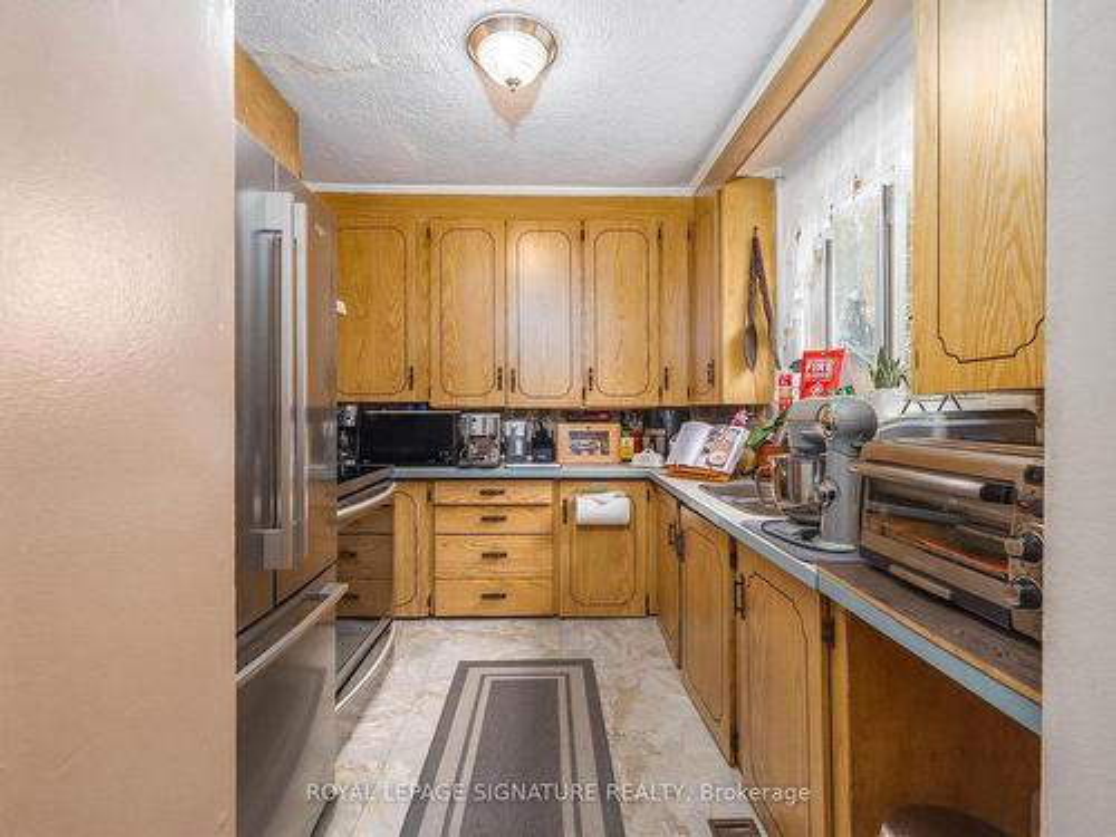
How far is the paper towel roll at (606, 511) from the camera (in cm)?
287.5
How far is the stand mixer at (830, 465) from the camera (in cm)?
130.6
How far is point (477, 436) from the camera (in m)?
3.239
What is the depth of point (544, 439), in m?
3.371
